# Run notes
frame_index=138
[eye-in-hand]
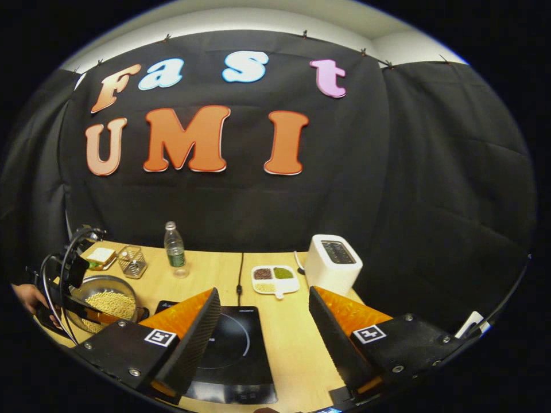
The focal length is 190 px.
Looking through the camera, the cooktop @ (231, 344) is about 26.7 cm away.
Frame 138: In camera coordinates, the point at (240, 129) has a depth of 63.4 cm.
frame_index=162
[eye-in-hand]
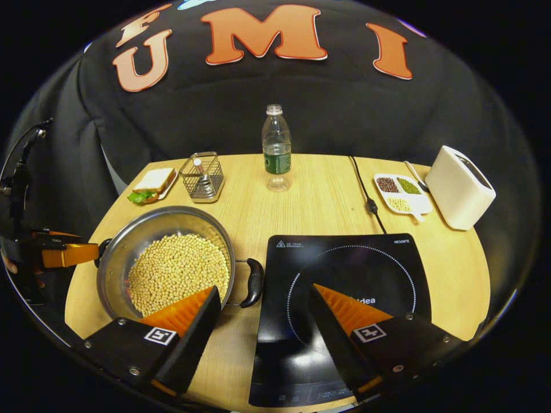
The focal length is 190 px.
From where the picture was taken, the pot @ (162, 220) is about 30.8 cm away.
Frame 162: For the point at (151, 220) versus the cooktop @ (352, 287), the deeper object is the point at (151, 220).
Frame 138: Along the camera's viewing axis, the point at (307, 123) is 67.6 cm out.
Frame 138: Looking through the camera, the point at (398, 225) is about 77.1 cm away.
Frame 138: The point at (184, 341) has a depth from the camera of 5.9 cm.
